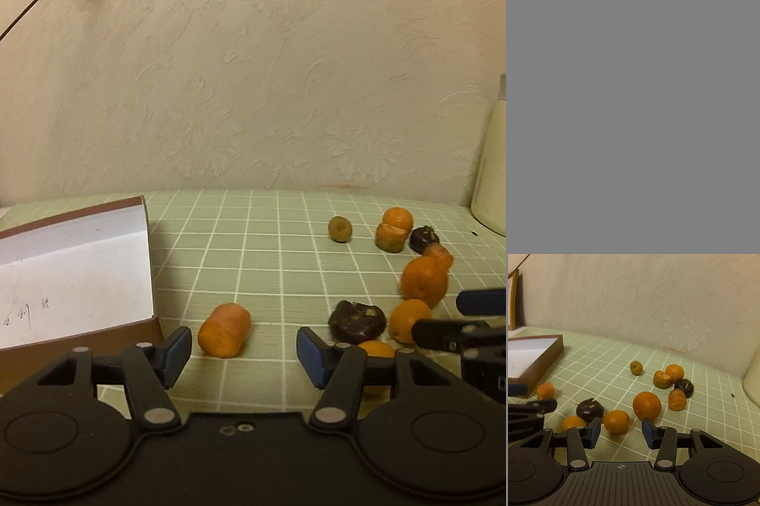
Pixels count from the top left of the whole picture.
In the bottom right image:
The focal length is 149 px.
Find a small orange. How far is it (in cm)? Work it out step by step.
Pixel: (616, 421)
Edge pixels: (616, 410), (616, 434)
Span in the image = 434 - 410 = 24 px
Actual span ≈ 3.1 cm
Distance = focal length · actual span / span in the image = 149 · 3.1 / 24 = 19.2 cm
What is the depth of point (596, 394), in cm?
25.7
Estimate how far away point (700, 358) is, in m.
0.395
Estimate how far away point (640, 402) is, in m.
0.201
